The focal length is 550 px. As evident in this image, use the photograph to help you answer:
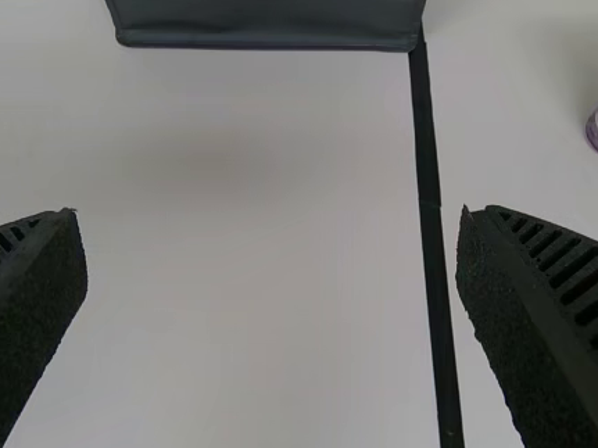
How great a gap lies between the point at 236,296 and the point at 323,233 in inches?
3.47

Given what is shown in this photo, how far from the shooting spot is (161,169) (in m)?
0.483

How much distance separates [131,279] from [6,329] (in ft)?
1.231

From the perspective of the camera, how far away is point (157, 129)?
0.498m

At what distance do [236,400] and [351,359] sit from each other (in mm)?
91

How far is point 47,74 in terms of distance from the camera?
0.521 m

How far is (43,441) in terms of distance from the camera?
0.405 m

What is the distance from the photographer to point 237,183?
477mm

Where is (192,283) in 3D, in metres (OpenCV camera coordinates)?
(-0.086, 0.048, 0.446)

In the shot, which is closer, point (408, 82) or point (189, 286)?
point (189, 286)

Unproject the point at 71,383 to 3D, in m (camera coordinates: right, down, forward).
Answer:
(-0.171, 0.119, 0.419)

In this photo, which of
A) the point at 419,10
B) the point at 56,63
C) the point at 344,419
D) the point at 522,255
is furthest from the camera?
the point at 56,63

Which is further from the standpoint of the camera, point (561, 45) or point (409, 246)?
point (561, 45)

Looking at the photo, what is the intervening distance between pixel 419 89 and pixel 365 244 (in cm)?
16.7

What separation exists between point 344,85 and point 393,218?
0.463 ft

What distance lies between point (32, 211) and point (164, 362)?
17.8 cm

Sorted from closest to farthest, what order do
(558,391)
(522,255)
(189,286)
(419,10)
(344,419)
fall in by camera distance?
(558,391)
(522,255)
(344,419)
(189,286)
(419,10)

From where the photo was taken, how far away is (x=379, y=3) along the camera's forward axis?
47.9 centimetres

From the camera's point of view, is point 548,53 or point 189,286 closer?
point 189,286

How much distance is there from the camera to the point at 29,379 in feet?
0.303

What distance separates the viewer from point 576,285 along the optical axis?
0.276ft

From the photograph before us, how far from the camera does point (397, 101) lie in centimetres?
50.7

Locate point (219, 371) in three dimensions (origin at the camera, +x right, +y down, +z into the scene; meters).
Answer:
(-0.060, 0.111, 0.421)
